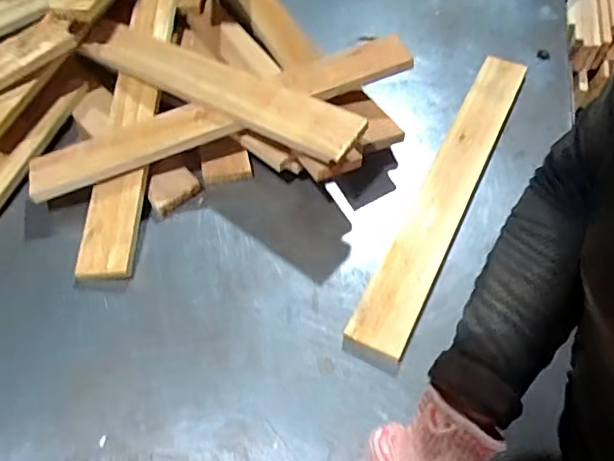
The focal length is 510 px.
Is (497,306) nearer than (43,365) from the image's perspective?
Yes

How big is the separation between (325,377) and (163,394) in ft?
0.507

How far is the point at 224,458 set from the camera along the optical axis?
0.454 m

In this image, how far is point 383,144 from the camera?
60.4 cm

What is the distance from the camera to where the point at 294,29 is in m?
0.776

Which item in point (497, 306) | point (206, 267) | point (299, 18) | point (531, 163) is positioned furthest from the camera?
point (299, 18)

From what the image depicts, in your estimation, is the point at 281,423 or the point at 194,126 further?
the point at 194,126

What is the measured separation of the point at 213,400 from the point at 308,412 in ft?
0.296

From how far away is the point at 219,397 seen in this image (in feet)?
1.594

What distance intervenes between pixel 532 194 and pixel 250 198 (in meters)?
0.349

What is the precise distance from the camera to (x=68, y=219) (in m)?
0.612

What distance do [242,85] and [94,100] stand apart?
0.796 ft

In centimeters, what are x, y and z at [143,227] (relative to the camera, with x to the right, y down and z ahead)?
(-19.1, -0.4, 60.0)

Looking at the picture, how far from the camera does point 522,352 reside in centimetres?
33.8

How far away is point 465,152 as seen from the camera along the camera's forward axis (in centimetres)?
64.1

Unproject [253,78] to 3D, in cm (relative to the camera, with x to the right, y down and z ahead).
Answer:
(-6.4, -18.0, 61.0)

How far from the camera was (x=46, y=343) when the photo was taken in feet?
1.727

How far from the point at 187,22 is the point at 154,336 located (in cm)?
48.9

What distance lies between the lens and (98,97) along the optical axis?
2.327 feet

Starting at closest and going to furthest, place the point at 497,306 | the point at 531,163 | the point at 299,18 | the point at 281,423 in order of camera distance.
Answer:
the point at 497,306
the point at 281,423
the point at 531,163
the point at 299,18

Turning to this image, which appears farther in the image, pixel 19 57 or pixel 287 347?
pixel 19 57

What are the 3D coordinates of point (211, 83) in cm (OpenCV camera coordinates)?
(-11.3, -17.4, 61.0)

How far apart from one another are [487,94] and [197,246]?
1.435ft
